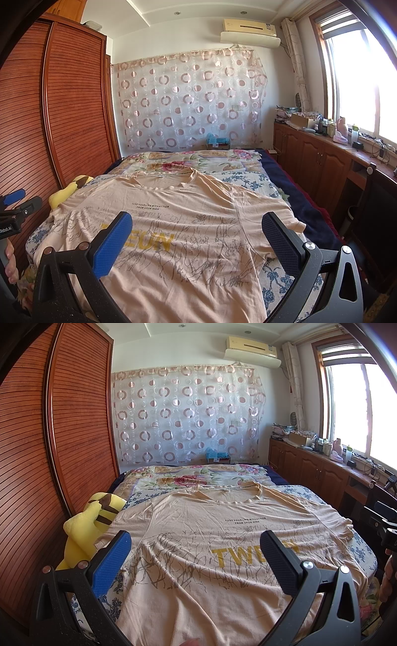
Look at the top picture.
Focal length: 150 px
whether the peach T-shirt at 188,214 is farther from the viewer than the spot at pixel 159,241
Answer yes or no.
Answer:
Yes.
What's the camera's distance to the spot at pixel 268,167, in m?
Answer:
1.247 m.
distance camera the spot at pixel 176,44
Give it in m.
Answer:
1.710 m.
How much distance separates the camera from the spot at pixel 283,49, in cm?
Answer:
150.2 cm.
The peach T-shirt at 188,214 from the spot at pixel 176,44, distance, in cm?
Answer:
234.1 cm.
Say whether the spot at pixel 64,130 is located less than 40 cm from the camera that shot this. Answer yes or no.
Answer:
No.
